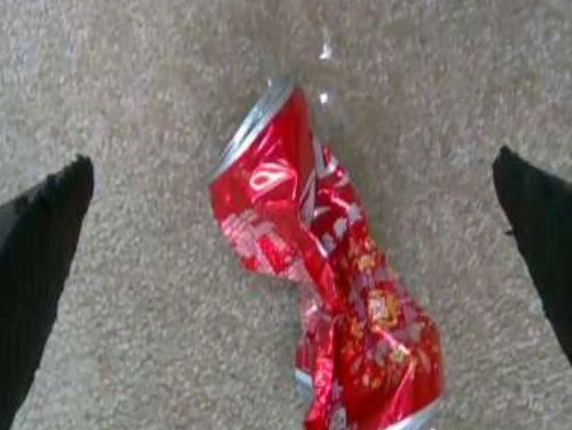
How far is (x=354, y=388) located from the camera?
21.0cm

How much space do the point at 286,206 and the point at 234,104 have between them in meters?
0.067

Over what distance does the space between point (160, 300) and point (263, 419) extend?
66 mm

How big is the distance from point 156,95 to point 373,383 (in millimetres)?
146

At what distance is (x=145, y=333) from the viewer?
23.9 centimetres

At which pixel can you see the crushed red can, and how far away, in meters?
[323, 286], 0.215 meters

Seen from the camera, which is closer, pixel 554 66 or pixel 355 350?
pixel 355 350

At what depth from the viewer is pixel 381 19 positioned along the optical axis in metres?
0.264

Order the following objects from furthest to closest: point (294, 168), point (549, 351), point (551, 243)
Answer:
point (549, 351) > point (294, 168) > point (551, 243)

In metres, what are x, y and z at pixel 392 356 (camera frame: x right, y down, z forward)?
(0.043, 0.043, 0.206)

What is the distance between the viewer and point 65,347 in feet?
0.768

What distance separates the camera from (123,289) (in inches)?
9.41

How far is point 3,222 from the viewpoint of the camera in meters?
0.089

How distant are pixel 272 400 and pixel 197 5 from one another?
155 mm

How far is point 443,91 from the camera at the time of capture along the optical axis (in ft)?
0.874

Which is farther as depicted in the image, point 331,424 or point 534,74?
point 534,74

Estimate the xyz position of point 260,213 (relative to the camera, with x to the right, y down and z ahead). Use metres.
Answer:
(-0.011, -0.001, 0.208)

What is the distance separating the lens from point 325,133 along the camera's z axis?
0.257 m
